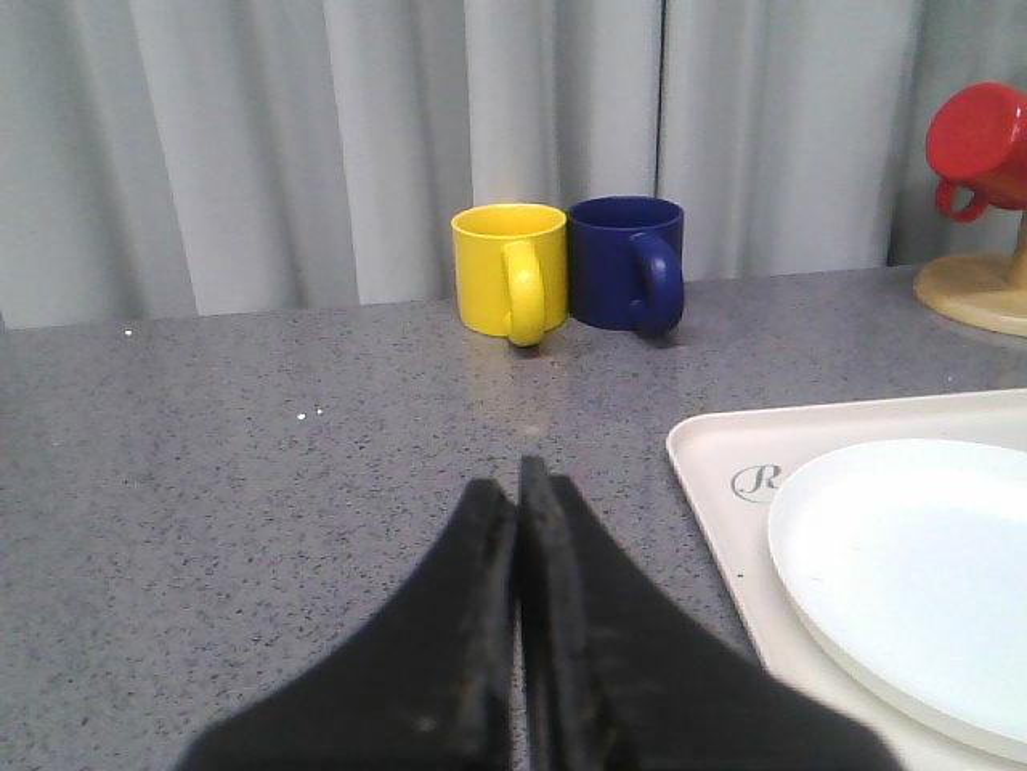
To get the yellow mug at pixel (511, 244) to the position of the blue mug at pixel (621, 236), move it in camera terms 8.0 cm right, 0.6 cm up and 0.1 cm forward.
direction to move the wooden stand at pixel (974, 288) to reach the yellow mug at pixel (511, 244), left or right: left
